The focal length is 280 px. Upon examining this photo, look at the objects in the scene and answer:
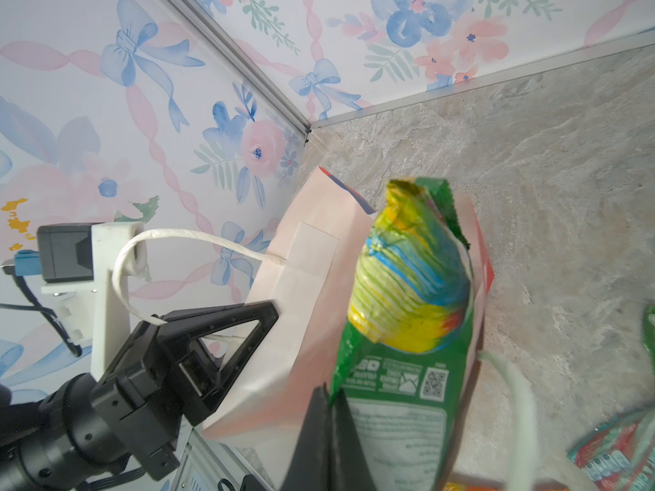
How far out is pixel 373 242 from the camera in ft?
0.273

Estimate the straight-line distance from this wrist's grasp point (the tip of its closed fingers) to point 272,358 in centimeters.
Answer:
12.9

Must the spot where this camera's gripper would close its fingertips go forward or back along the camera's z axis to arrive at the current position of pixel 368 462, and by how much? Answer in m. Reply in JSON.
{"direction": "back", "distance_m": 0.033}

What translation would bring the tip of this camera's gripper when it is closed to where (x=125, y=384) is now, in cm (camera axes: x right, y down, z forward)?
(-11.0, 2.1, 5.7)

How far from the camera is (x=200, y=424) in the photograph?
0.203 metres

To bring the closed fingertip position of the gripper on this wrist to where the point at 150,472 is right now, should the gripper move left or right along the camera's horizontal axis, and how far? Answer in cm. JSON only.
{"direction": "left", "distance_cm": 10.2}

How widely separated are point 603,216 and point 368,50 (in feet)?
1.477

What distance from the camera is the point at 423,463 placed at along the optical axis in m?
0.087

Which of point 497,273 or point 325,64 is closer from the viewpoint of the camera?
point 497,273

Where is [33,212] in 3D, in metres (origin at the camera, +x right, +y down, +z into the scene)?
(-0.441, -0.047, 0.418)

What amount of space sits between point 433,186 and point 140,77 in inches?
24.78

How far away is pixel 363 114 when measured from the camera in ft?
2.091

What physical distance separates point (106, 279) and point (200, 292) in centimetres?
48.6

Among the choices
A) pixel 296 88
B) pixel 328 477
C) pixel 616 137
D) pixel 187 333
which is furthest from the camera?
pixel 296 88

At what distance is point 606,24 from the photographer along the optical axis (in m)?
0.374

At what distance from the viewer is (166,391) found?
7.01 inches

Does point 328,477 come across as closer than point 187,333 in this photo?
Yes

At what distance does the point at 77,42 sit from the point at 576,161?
0.754 m

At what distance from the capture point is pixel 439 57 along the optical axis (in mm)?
490

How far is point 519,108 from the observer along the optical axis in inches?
16.45

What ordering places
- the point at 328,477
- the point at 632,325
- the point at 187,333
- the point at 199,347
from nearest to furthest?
1. the point at 328,477
2. the point at 187,333
3. the point at 199,347
4. the point at 632,325

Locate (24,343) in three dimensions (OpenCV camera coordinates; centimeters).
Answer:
(-46.2, 14.0, 42.4)

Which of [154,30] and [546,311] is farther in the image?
[154,30]

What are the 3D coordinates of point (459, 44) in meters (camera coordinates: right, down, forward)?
(0.221, -0.315, 0.460)

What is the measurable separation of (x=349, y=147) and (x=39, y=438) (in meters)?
0.602

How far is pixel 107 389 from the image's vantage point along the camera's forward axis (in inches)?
5.85

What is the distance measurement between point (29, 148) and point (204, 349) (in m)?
0.447
